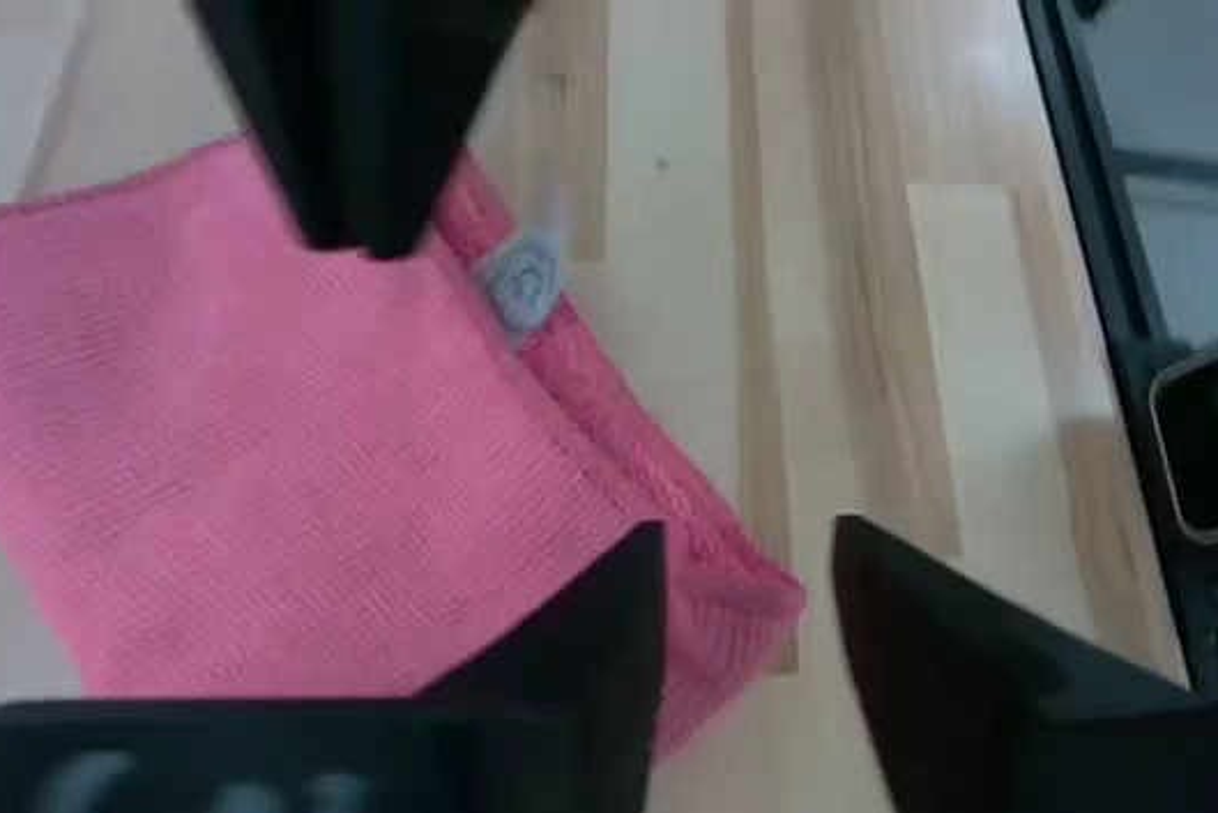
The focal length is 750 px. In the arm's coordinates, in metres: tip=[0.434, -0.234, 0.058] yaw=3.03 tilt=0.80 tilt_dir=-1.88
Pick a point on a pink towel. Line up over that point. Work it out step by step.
Pink towel: at (298, 487)
Spot straight below the gripper: (693, 599)
Error right in the image ≈ -0.076 m
Error up in the image ≈ 0.020 m
Image right, in the arm's axes = (cos(yaw), sin(yaw)) = (cos(3.03), sin(3.03)) = (-0.994, 0.111)
Image up, in the arm's axes = (-sin(yaw), cos(yaw)) = (-0.111, -0.994)
Move = error right × image right + error up × image up = -0.076 × (-0.994, 0.111) + 0.020 × (-0.111, -0.994) = (0.073, -0.028) m
Target = tip + move = (0.434, -0.234) + (0.073, -0.028) = (0.507, -0.262) m
Distance to move = √(0.073² + (-0.028)²) = 0.078 m
Already lined up (within 0.02 m)? 0.078 ≥ 0.02, so no
